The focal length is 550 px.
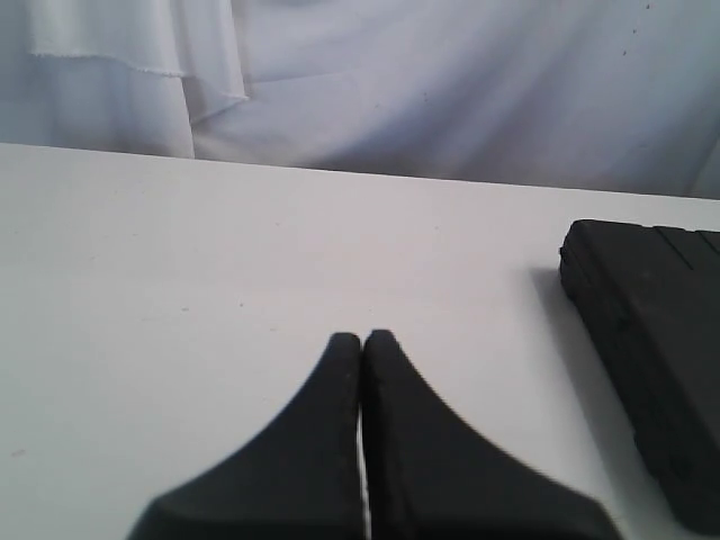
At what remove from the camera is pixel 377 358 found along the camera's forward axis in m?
0.102

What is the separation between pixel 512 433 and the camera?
34.6 cm

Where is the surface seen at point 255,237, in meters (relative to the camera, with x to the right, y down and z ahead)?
(-0.097, -0.007, 0.527)

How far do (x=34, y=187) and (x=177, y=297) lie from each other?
265mm

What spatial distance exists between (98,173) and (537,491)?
2.144 ft

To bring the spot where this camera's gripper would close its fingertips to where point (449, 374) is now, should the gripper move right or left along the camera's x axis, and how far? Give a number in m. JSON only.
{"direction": "right", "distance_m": 0.062}

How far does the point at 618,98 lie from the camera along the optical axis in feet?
2.709

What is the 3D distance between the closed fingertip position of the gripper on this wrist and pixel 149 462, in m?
0.245

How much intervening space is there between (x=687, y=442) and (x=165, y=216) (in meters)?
0.466

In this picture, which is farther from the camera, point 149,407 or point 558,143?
point 558,143

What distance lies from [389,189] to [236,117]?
1.119 ft

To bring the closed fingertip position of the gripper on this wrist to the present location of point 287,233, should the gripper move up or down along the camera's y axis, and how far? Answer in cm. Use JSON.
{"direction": "up", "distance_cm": 4.3}

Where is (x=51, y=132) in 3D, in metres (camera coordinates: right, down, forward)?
(-0.453, -0.167, 0.827)

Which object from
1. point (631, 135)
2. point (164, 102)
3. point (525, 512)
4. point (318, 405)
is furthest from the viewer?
point (631, 135)

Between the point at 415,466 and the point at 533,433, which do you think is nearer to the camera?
the point at 415,466

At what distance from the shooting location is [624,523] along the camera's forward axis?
29.9 centimetres

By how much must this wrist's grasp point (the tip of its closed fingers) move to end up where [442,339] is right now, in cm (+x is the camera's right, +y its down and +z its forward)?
(6.2, 3.9, 29.8)

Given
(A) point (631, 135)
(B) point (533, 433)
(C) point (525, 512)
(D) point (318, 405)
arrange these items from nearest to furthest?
1. (C) point (525, 512)
2. (D) point (318, 405)
3. (B) point (533, 433)
4. (A) point (631, 135)

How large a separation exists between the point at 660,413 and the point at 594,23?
630 millimetres

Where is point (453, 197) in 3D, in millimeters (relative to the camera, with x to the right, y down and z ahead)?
(109, -54, 627)

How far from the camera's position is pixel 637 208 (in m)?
0.627

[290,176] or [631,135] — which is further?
[631,135]

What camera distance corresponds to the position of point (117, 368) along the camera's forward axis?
37.5cm

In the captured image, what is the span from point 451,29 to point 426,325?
51.0 centimetres

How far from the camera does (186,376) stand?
371 millimetres

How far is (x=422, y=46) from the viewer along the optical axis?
791mm

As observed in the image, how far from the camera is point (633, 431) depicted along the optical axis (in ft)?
1.159
